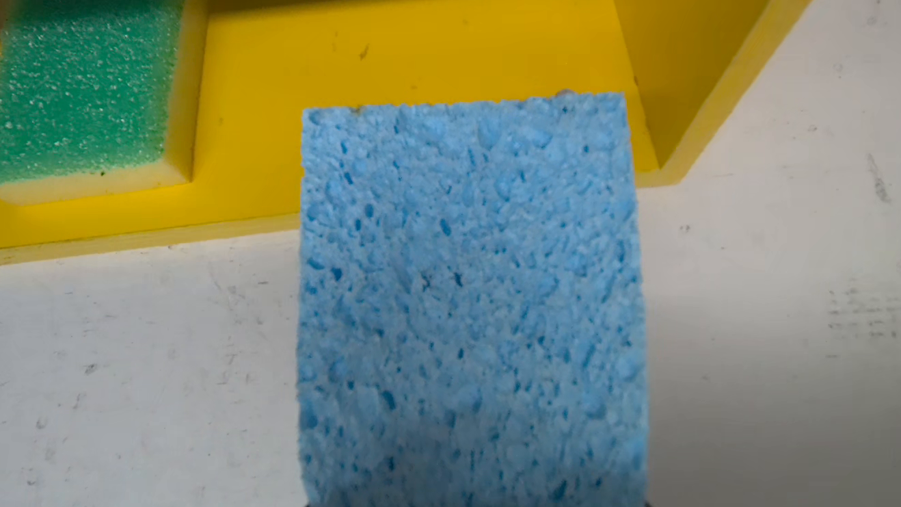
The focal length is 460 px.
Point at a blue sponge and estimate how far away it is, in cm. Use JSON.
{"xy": [474, 419], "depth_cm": 8.9}
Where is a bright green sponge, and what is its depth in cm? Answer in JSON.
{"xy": [91, 94], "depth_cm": 17.3}
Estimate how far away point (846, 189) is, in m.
0.189
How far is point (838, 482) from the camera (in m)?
0.153
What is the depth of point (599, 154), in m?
0.102
